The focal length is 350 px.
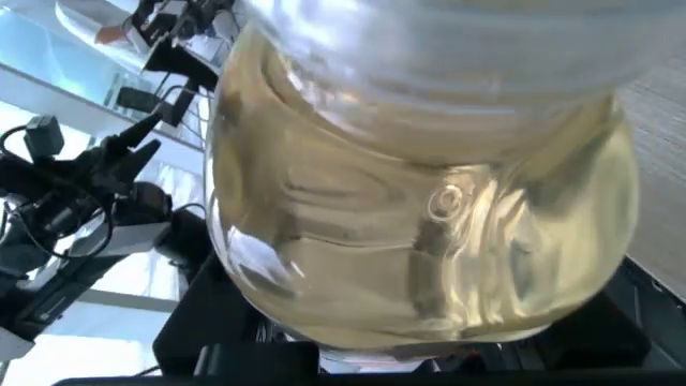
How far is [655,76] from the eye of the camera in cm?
29.9

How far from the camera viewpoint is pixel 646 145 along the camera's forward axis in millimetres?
283

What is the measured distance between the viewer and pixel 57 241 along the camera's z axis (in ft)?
1.735

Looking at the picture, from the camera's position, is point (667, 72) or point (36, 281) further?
point (36, 281)

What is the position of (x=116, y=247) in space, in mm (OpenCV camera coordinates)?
(-360, 95, 557)

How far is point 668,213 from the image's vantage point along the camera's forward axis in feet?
0.842

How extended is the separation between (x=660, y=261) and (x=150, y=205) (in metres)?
0.630

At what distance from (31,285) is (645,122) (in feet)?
2.730

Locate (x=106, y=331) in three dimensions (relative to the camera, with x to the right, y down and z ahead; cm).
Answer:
(-112.6, 69.1, 166.5)

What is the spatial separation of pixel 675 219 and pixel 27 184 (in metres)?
0.709

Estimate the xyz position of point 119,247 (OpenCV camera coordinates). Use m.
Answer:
(-0.356, 0.095, 0.559)

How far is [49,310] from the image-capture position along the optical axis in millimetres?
581

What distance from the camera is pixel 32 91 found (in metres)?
3.009

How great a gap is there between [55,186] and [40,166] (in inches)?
1.21

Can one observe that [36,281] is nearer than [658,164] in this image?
No

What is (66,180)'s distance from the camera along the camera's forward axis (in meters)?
0.494

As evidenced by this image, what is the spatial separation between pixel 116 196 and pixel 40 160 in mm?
102

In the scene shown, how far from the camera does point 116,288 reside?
5.477 feet

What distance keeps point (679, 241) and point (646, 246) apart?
18 mm

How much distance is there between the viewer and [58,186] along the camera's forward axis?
491mm
